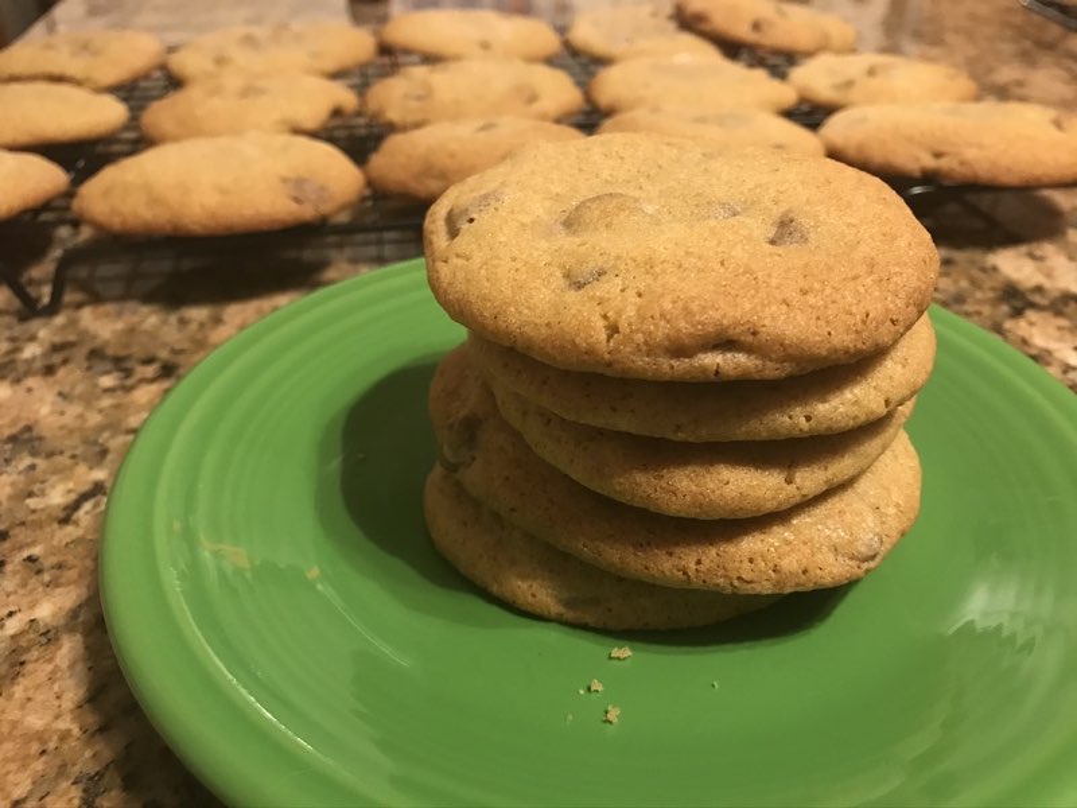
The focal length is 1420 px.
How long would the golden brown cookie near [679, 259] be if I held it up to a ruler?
around 80 mm

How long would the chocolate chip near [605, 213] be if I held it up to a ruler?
around 14 mm

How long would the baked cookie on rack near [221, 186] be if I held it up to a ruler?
around 72 mm

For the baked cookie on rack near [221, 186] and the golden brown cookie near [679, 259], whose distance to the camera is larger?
the baked cookie on rack

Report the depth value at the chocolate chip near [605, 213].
around 235 mm

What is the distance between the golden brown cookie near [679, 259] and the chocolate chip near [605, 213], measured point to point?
around 20 mm

